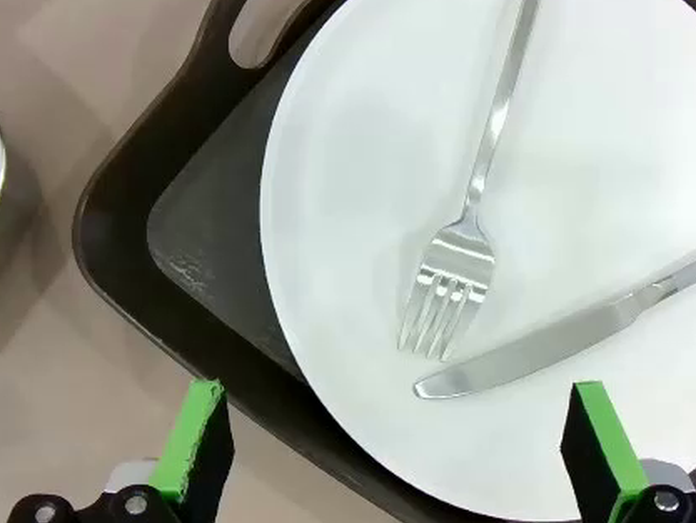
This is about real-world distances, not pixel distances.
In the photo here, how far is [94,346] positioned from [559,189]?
0.671ft

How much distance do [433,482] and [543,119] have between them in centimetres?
15.8

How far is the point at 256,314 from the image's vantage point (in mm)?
240

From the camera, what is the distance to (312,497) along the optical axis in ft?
0.781

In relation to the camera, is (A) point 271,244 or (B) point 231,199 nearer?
(A) point 271,244

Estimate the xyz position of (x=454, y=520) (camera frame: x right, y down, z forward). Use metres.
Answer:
(0.041, 0.107, 0.230)

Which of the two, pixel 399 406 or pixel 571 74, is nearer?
pixel 399 406

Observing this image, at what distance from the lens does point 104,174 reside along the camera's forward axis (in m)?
0.209

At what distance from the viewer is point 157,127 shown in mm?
221

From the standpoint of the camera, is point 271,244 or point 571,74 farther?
point 571,74

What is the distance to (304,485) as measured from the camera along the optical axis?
0.781 feet

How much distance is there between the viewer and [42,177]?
9.25 inches

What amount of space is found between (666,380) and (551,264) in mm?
77

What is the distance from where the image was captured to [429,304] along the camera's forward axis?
0.754ft

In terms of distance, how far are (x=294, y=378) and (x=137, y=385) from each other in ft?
0.213

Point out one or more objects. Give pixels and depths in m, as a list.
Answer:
- knife (635, 308): 0.235 m
- fork (486, 149): 0.235 m

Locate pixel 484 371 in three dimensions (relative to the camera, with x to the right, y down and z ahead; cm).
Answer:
(5.4, 4.4, 23.3)

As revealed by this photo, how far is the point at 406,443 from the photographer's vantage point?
223 mm
